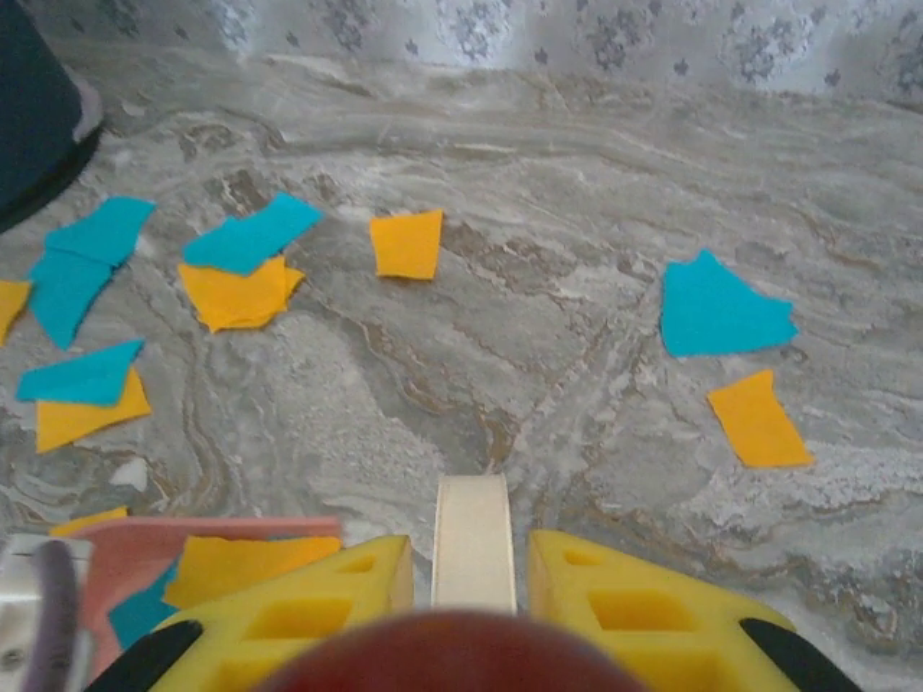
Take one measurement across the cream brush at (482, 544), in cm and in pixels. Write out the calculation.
Real span ≈ 1.3 cm
Edges: (434, 544), (512, 544)
Span in pixels = 512 - 434 = 78 px
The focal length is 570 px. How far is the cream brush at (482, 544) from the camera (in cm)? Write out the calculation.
Distance = focal length * real span / span in pixels = 570 * 1.3 / 78 = 9.5 cm
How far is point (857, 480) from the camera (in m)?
0.280
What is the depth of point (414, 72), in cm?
50.3
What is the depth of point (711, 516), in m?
0.274
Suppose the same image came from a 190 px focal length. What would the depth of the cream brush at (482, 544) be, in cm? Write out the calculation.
Distance = focal length * real span / span in pixels = 190 * 1.3 / 78 = 3.2 cm
